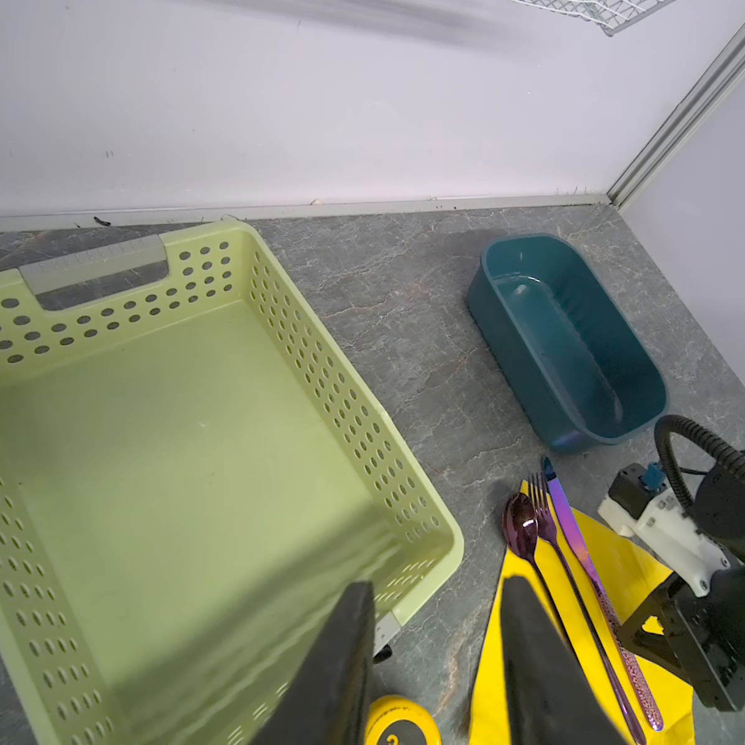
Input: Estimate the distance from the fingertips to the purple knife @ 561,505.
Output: Roughly 0.353 m.
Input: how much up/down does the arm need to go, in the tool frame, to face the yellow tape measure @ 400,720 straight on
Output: 0.221 m down.
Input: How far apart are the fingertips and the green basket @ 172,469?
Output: Roughly 0.285 m.
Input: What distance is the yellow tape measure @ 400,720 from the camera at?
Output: Roughly 0.267 m.
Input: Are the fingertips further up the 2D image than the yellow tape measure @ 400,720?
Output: Yes.
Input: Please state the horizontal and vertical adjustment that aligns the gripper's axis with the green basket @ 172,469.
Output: 0.187 m left and 0.112 m down.
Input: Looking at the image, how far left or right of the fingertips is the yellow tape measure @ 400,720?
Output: 0.018 m left.
